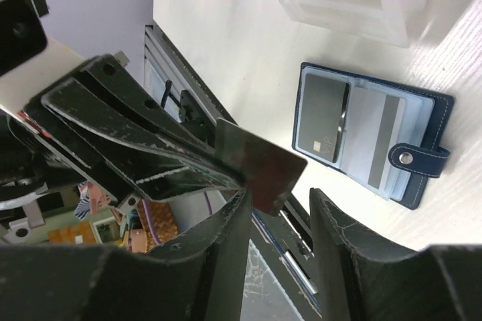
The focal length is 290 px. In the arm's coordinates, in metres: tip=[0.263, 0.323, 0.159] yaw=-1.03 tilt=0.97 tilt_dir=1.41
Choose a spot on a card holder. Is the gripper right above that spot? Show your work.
Card holder: at (420, 160)
Spot straight below the gripper: (392, 150)
Offset right in the image ≈ 0.019 m
Offset up in the image ≈ -0.005 m
Image right, in the arm's axes = (cos(yaw), sin(yaw)) = (cos(-1.03), sin(-1.03)) = (0.515, -0.857)
Image up, in the arm's axes = (-sin(yaw), cos(yaw)) = (0.857, 0.515)
Move = offset right × image right + offset up × image up = 0.019 × (0.515, -0.857) + (-0.005) × (0.857, 0.515) = (0.006, -0.019) m
Target = tip + move = (0.263, 0.323) + (0.006, -0.019) = (0.269, 0.304) m
Distance to move = √(0.006² + (-0.019)²) = 0.01992 m
Lined up (within 0.02 m)? 0.01992 < 0.02, so yes
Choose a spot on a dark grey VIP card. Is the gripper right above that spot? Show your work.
Dark grey VIP card: at (326, 91)
Spot straight below the gripper: (392, 150)
Offset right in the image ≈ -0.090 m
Offset up in the image ≈ 0.037 m
Image right, in the arm's axes = (cos(yaw), sin(yaw)) = (cos(-1.03), sin(-1.03)) = (0.515, -0.857)
Image up, in the arm's axes = (-sin(yaw), cos(yaw)) = (0.857, 0.515)
Move = offset right × image right + offset up × image up = -0.090 × (0.515, -0.857) + 0.037 × (0.857, 0.515) = (-0.015, 0.096) m
Target = tip + move = (0.263, 0.323) + (-0.015, 0.096) = (0.248, 0.419) m
Distance to move = √((-0.015)² + 0.096²) = 0.097 m
Lined up (within 0.02 m)? 0.097 ≥ 0.02, so no
